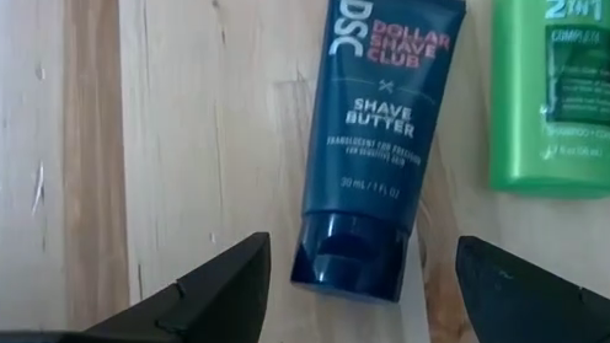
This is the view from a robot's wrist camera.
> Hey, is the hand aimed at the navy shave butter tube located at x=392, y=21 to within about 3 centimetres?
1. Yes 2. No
2.
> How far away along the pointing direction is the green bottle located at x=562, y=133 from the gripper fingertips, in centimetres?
1.0 centimetres
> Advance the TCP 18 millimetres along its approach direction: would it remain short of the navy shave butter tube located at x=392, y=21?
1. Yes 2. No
1.
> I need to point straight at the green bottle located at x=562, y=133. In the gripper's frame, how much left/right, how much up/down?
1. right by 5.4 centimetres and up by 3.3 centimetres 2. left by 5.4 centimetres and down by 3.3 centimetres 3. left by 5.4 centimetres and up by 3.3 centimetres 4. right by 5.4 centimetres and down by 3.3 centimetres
1.
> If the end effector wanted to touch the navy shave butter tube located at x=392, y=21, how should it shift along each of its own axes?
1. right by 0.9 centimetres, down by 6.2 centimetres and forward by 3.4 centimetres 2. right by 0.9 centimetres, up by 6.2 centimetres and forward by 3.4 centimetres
2.
